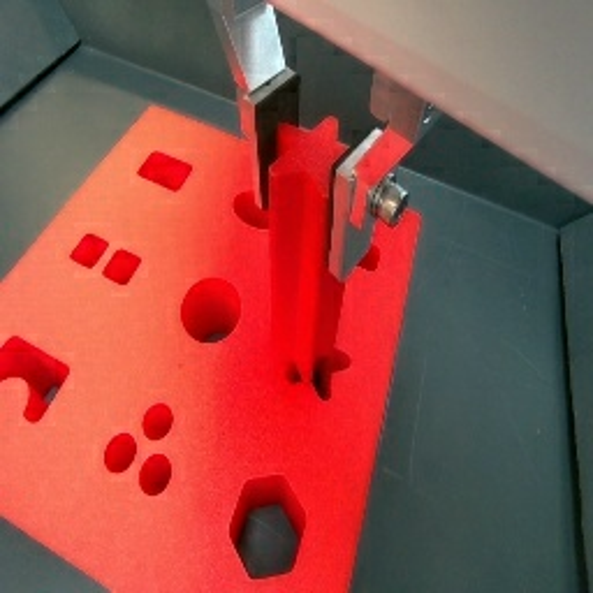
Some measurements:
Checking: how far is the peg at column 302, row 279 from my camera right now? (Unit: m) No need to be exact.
0.15 metres
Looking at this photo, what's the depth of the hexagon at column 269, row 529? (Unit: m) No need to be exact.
0.21 metres
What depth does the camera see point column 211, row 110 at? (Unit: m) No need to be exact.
0.38 metres
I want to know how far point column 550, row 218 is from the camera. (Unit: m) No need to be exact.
0.34 metres
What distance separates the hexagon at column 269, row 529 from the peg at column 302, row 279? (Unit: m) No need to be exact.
0.13 metres
